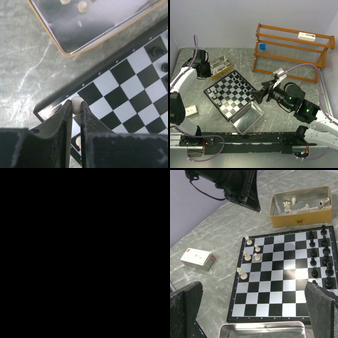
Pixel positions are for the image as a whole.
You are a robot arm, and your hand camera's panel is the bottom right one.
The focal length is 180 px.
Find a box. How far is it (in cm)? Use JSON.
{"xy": [300, 218], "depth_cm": 54.4}
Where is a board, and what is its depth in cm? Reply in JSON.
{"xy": [279, 277], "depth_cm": 47.1}
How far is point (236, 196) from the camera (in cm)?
42.2
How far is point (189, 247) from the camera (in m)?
0.685
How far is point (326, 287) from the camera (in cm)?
42.0
